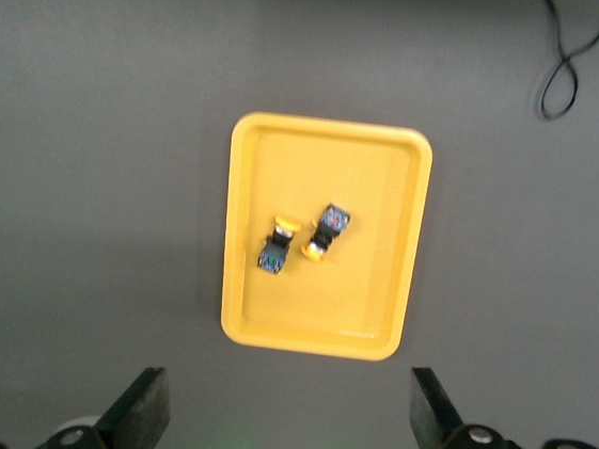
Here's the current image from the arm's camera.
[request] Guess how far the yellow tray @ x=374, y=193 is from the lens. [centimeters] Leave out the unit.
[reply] 58.1
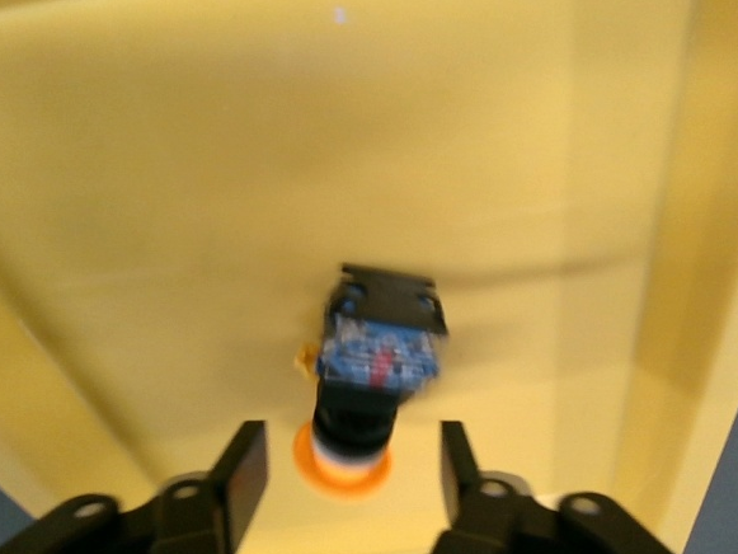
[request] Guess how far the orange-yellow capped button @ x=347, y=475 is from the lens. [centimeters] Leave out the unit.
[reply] 17.3
